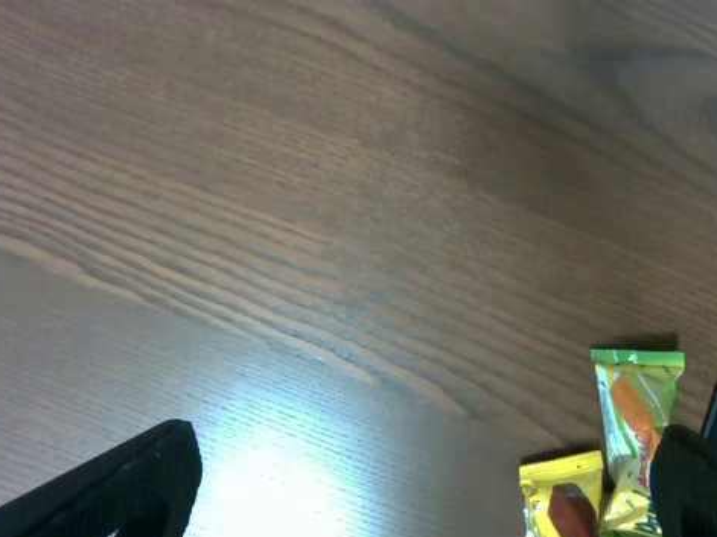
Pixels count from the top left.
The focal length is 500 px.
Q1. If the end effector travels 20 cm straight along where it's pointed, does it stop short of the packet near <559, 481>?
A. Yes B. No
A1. B.

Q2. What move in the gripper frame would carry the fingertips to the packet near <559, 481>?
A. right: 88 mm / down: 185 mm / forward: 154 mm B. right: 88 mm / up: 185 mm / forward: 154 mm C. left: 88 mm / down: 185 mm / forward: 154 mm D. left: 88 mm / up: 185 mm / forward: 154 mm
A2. A.

